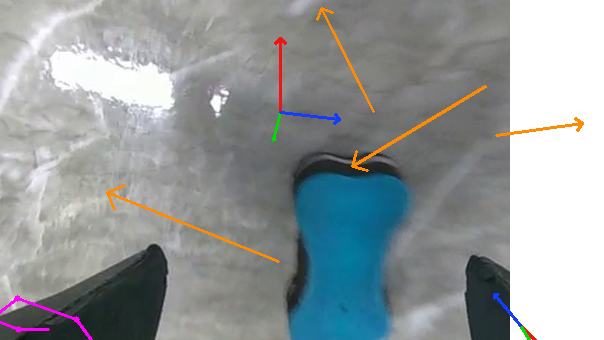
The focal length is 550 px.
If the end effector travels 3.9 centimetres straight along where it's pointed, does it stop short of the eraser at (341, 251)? No
